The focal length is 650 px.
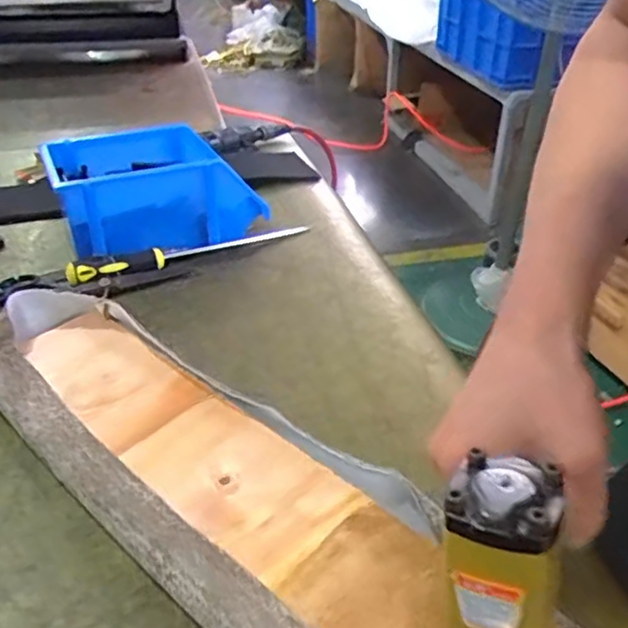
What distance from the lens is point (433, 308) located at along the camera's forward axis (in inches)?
79.93

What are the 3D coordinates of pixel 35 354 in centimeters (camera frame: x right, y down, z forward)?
(-24.3, 3.5, 56.6)

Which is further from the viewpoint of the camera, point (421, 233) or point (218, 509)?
point (421, 233)

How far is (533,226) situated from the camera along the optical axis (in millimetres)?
363

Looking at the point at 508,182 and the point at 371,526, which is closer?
the point at 371,526

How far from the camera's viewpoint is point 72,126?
89.65 inches

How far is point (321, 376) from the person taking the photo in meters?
0.611

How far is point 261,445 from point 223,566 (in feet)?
0.341

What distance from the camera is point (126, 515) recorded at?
0.432 metres

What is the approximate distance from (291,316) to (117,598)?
1.117ft

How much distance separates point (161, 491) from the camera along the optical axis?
1.473 feet

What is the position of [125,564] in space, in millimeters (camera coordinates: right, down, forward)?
(-128, 169, 440)

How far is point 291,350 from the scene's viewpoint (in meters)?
0.646

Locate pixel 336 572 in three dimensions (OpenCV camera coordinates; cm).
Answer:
(1.4, 16.2, 40.6)

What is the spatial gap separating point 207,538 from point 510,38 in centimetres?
222.2

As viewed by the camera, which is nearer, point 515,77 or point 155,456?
point 155,456

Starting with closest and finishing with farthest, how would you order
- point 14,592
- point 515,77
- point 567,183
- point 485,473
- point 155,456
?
point 485,473, point 567,183, point 14,592, point 155,456, point 515,77

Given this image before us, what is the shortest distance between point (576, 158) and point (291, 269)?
1.435ft

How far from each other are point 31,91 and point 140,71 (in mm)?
441

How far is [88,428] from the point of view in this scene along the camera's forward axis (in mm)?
495

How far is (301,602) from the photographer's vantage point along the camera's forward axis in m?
0.391

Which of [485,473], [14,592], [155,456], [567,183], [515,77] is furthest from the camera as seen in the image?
[515,77]

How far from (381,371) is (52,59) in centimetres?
248.7
